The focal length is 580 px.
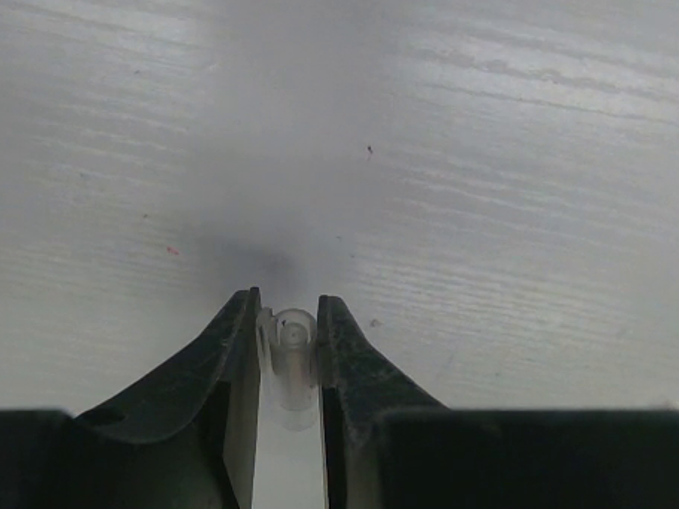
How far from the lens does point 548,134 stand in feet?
0.52

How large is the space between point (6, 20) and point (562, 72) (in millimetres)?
139

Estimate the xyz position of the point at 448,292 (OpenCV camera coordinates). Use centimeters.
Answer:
(3.2, 1.1, 17.2)

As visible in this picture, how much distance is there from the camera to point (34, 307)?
6.26 inches

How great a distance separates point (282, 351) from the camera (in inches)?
5.74

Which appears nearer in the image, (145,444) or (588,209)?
(145,444)

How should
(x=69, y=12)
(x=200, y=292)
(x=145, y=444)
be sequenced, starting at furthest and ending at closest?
1. (x=200, y=292)
2. (x=69, y=12)
3. (x=145, y=444)

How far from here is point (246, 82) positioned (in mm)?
145

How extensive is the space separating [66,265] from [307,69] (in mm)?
84

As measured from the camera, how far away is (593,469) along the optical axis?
0.106 ft

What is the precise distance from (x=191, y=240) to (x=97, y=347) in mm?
43

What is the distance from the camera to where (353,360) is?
97 mm

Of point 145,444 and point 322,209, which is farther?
point 322,209

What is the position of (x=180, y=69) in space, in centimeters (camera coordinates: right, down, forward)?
(-3.9, -4.6, 14.2)

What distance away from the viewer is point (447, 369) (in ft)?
0.59

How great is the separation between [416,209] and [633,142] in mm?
63

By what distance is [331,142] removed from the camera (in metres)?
0.15

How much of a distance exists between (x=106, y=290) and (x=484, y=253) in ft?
0.35

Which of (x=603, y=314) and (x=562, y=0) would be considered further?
(x=603, y=314)

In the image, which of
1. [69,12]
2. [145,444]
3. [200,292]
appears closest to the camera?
[145,444]

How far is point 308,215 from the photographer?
159mm

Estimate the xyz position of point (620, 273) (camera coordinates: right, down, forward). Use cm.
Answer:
(8.3, 0.5, 17.6)

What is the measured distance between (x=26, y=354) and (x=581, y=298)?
0.539ft
